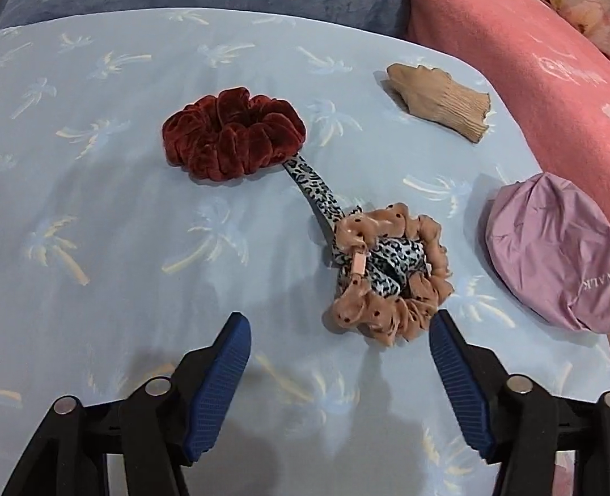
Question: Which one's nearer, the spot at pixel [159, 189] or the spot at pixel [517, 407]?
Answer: spot at pixel [517, 407]

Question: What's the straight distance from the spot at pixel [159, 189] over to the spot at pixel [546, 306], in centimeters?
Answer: 25.2

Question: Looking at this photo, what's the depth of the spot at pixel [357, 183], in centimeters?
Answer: 22.0

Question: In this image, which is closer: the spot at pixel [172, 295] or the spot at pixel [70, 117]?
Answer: spot at pixel [172, 295]

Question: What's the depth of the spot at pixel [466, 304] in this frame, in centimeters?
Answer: 19.5

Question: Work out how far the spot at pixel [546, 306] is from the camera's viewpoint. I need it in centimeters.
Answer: 18.7

